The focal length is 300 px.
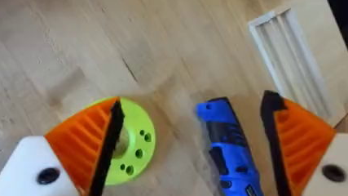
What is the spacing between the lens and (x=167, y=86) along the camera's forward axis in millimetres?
354

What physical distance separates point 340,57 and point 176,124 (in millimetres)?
269

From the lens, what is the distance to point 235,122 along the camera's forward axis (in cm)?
34.8

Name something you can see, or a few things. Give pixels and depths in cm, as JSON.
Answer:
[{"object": "screwdriver", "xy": [233, 167], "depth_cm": 32.8}, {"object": "lime disc", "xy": [126, 139], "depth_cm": 31.0}]

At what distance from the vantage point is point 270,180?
40.2cm

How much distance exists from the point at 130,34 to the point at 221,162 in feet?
0.585

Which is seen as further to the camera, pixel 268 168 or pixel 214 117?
pixel 268 168

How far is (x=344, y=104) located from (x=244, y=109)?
14.9 cm

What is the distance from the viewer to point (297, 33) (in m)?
0.403

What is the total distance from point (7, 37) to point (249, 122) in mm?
296

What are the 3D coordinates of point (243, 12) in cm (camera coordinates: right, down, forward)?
(10.0, -12.3, 42.8)

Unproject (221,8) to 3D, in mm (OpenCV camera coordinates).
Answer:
(66, -123, 411)

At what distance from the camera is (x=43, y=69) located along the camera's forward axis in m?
0.296

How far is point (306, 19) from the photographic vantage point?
411 millimetres

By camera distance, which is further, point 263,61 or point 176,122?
point 263,61

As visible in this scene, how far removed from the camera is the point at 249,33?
0.426 metres

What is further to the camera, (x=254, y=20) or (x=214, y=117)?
(x=254, y=20)

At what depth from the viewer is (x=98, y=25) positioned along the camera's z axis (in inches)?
12.94
